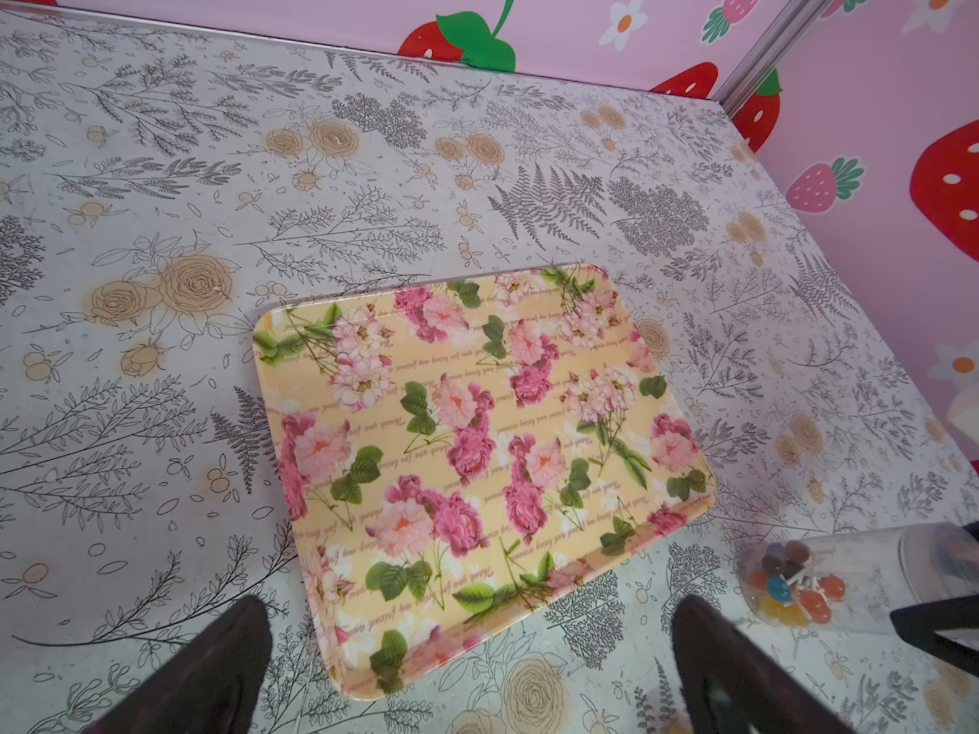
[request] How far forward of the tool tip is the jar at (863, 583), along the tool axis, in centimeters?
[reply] 10.7
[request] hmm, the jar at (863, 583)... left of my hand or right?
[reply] right
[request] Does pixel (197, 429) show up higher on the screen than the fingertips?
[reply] yes
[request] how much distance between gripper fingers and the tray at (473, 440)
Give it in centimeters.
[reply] 18.7
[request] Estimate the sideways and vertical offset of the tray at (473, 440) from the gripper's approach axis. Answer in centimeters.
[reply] 0.1 to the left / 7.7 down
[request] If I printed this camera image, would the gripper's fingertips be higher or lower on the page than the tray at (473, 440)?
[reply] lower
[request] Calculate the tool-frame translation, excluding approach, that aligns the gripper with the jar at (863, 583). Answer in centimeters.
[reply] 23.1 to the right / 12.8 down
